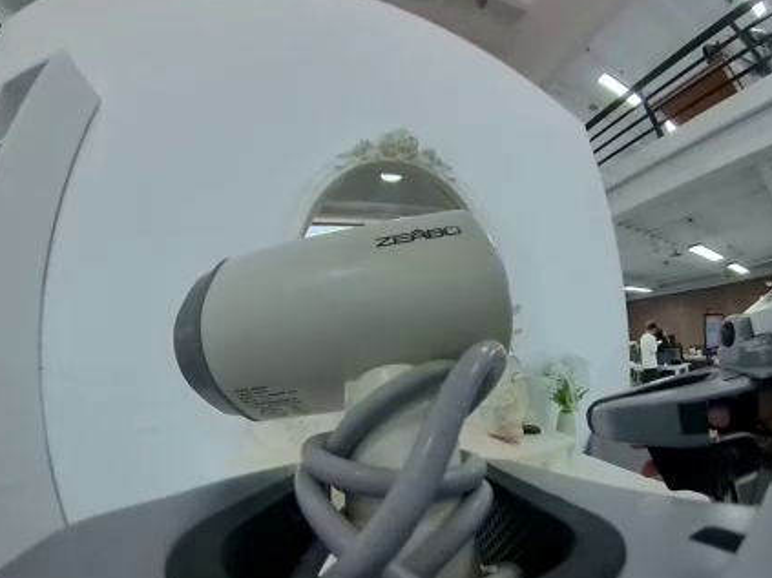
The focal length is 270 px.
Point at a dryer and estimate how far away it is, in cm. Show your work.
Location: (344, 316)
Opposite edges: (319, 235), (357, 378)
Apparent size = √((357 − 319)² + (378 − 235)²) = 148 px
Actual size ≈ 5.7 cm
Depth = focal length × actual size ÷ apparent size = 270 × 5.7 ÷ 148 = 10.4 cm
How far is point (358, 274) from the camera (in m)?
0.096
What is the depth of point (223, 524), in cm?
5.6
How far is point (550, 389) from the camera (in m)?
0.681
